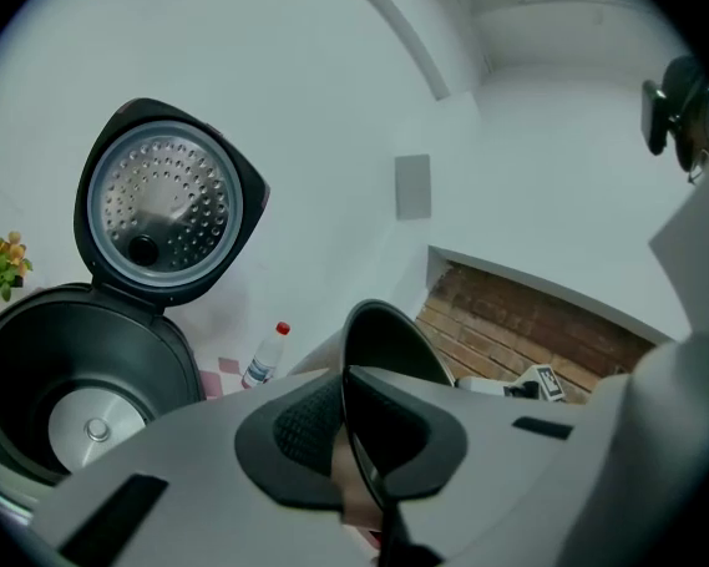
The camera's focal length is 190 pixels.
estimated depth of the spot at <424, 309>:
71.8 centimetres
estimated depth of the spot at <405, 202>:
65.7 centimetres
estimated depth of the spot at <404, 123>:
57.5 centimetres
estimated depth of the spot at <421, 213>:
62.3 centimetres
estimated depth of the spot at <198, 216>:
20.7 centimetres
